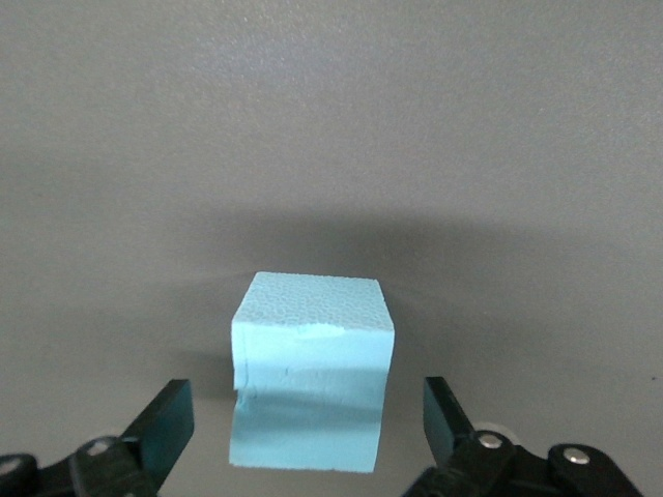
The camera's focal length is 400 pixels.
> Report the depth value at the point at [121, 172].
17.3 cm.
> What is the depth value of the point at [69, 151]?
17.1 cm.
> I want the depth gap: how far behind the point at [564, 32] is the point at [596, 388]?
4.6 cm.
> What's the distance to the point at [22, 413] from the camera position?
20.5 cm.
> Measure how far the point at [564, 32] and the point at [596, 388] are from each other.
17.4 cm.
